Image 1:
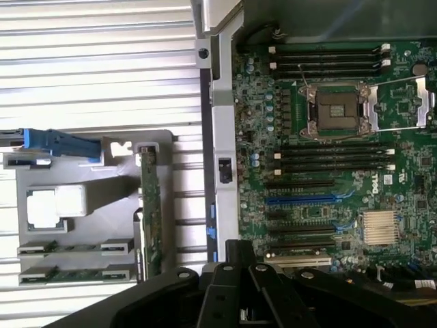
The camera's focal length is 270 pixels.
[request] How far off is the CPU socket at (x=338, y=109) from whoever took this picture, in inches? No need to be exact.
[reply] Roughly 14 in.
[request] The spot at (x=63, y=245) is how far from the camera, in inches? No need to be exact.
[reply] Roughly 15 in.
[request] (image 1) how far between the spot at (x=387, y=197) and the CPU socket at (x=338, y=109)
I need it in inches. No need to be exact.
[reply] Roughly 5 in.
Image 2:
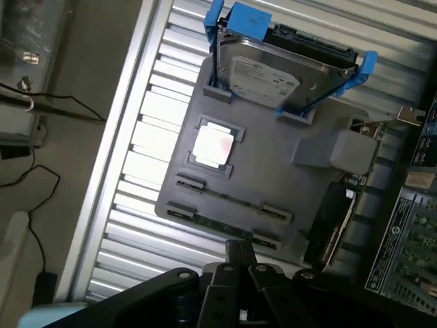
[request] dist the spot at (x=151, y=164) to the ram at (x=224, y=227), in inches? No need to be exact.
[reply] Roughly 5 in.
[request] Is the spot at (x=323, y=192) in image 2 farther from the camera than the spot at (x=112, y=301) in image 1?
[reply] Yes.
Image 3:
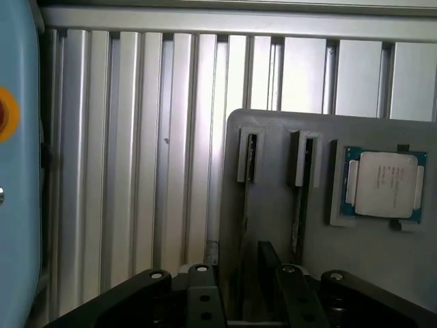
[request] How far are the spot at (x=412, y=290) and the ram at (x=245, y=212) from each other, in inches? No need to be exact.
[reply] Roughly 5 in.
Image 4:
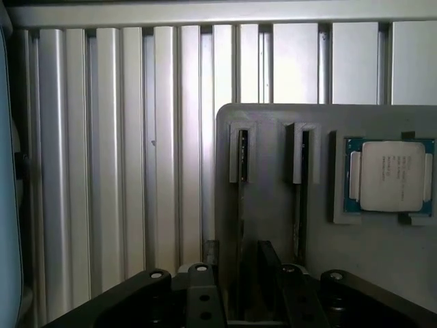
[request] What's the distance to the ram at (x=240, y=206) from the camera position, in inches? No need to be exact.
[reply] Roughly 7 in.
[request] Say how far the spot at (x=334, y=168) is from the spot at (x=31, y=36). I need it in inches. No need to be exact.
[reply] Roughly 9 in.
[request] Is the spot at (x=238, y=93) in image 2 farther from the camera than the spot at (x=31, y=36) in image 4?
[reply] Yes.
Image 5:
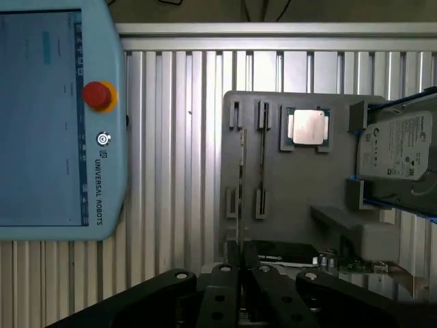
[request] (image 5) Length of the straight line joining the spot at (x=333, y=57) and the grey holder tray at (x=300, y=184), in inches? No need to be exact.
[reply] Roughly 7 in.
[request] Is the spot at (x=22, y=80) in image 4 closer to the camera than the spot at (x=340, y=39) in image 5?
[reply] Yes.
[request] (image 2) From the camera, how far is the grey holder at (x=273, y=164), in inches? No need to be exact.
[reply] Roughly 13 in.
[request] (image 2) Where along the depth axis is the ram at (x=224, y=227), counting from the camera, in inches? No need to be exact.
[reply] Roughly 13 in.
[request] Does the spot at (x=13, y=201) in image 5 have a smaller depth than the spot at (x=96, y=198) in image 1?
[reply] No.
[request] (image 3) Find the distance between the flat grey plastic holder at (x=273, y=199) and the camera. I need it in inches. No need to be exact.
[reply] Roughly 7 in.
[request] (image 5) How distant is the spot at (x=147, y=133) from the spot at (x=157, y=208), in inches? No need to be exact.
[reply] Roughly 4 in.
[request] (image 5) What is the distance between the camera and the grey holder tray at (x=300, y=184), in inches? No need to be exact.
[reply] Roughly 14 in.
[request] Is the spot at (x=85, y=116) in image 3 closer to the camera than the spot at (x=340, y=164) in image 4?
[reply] No.
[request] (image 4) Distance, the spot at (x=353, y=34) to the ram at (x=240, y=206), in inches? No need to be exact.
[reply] Roughly 5 in.
